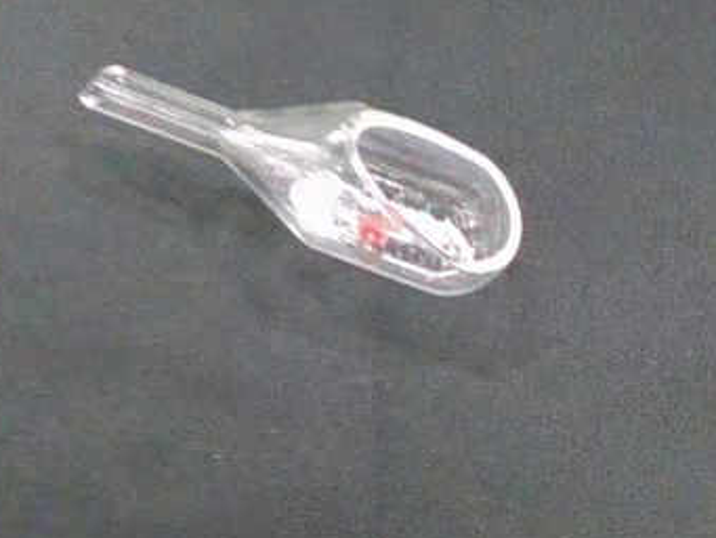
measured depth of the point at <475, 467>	29.2 centimeters
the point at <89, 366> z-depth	28.8 centimeters
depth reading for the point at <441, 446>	29.4 centimeters
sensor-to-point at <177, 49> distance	34.3 centimeters
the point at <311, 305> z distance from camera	30.7 centimeters
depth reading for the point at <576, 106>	36.1 centimeters
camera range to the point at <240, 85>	34.1 centimeters
